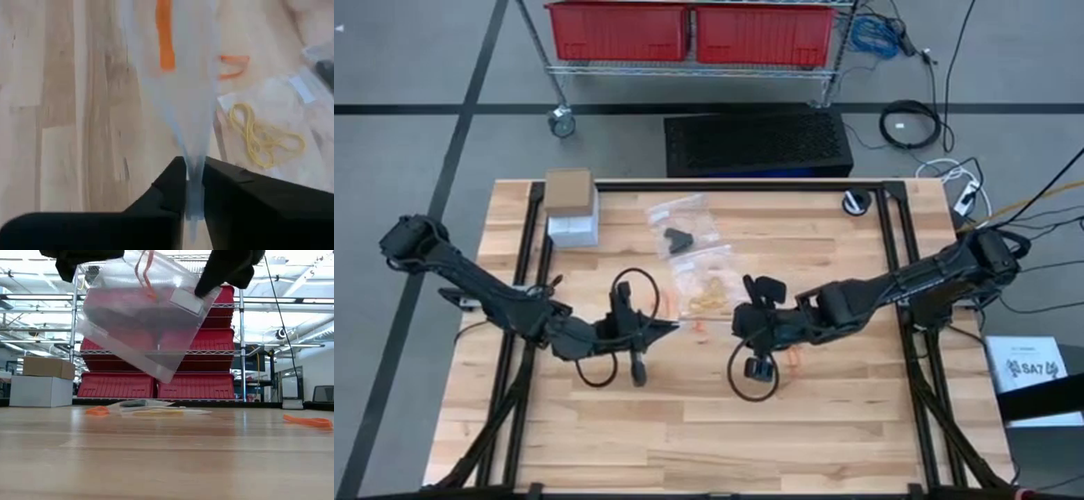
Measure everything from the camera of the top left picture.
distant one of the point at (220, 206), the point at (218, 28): the point at (218, 28)
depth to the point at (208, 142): 29.2 centimetres
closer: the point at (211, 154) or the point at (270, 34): the point at (211, 154)
